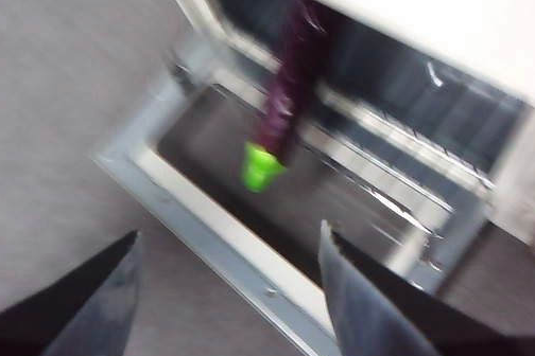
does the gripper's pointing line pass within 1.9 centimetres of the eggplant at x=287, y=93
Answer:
no
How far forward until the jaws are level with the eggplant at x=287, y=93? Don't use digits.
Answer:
twenty-two centimetres
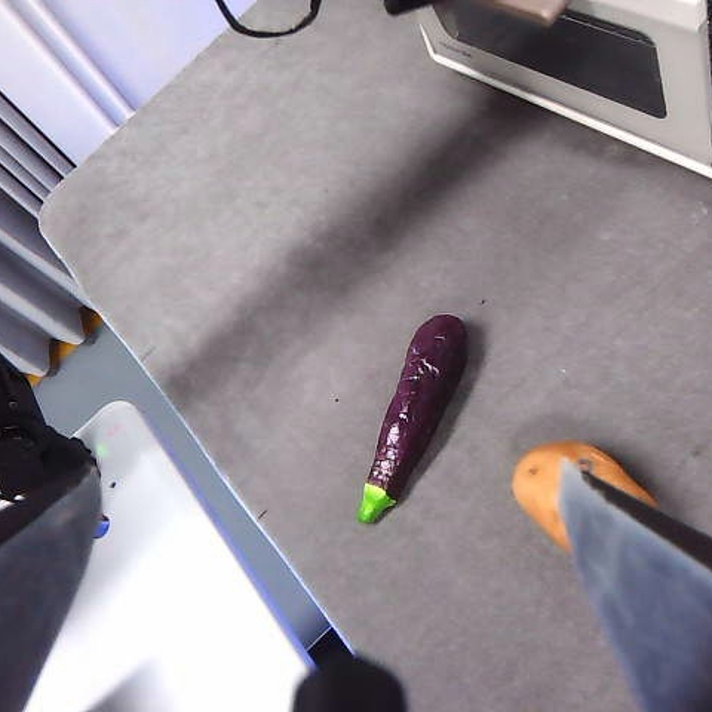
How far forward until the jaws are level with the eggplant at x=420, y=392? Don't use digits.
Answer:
thirty-three centimetres
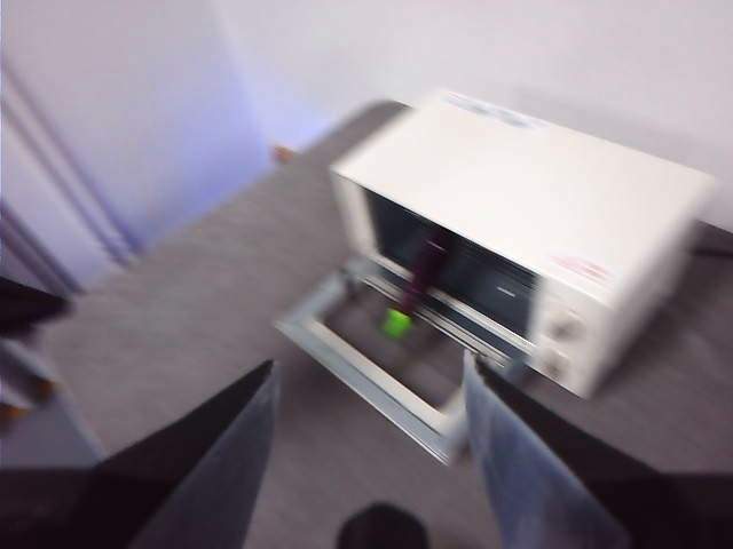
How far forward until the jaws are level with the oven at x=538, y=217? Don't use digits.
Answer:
thirty-eight centimetres
